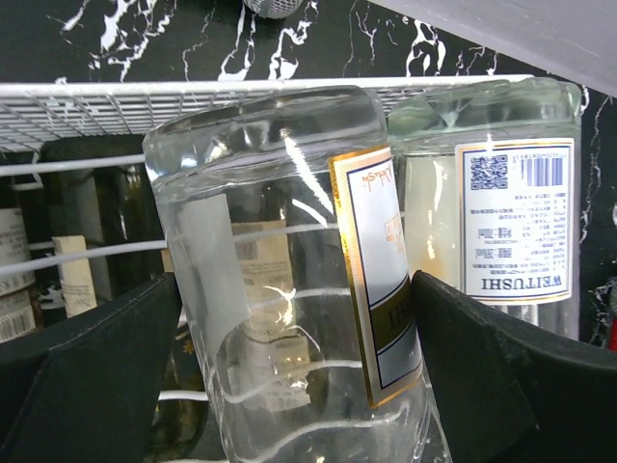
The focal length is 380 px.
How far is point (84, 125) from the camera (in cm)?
18.9
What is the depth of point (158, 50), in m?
0.28
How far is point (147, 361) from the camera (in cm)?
11.3
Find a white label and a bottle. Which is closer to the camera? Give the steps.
White label: pixel (517, 214), depth ~ 15.1 cm
Bottle: pixel (271, 161), depth ~ 10.5 cm
Depths: 10.5 < 15.1
Closer: bottle
